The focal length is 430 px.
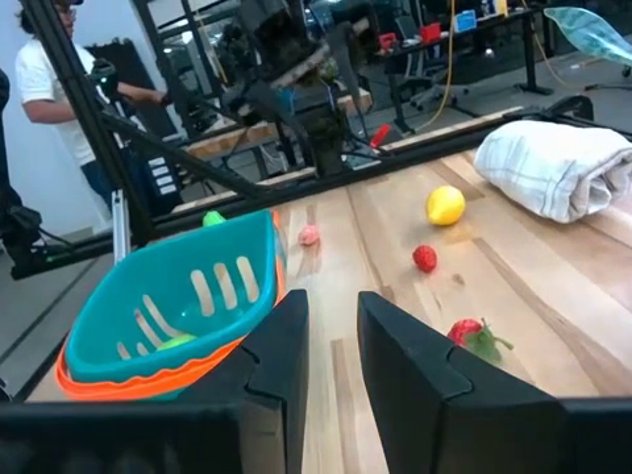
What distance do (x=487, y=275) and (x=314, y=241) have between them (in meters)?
0.24

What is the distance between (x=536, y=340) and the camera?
318 millimetres

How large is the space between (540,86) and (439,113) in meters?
1.03

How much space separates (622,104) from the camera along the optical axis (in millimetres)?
3361

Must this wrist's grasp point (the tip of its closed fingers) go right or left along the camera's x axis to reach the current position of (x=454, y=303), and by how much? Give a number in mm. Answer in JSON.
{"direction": "right", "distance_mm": 115}

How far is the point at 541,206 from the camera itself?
17.67 inches

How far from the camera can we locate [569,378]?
0.922 feet

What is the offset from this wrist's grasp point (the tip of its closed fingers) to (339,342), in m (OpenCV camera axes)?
(0.013, 0.075, 0.269)

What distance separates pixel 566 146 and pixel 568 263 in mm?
126

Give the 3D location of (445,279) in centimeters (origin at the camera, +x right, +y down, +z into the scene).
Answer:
(12.5, 4.1, 41.9)

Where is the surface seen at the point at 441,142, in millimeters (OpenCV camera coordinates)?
(224, -168, 772)

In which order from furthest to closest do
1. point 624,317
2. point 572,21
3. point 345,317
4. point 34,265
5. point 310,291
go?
point 34,265 → point 310,291 → point 345,317 → point 624,317 → point 572,21

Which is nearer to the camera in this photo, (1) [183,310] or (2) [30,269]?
(1) [183,310]

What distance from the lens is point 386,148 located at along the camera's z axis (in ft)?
2.59

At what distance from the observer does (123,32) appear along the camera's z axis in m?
3.36

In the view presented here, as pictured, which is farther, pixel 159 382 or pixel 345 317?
pixel 345 317

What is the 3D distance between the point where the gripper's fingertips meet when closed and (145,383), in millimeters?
206

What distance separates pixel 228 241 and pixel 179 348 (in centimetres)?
21.5

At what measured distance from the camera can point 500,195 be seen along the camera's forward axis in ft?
1.80

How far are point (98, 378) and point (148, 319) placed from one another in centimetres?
16.0

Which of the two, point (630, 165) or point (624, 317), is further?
point (630, 165)

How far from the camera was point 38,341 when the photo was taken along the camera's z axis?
2.55 meters

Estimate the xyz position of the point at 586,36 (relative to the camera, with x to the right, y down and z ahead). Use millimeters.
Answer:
(161, -120, 258)

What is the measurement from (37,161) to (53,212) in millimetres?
430

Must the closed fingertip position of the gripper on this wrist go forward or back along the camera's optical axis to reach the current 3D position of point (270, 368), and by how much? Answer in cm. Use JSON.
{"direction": "back", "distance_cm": 4.4}

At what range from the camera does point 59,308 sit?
287.7 centimetres

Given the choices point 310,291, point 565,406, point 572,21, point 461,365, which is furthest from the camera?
point 310,291
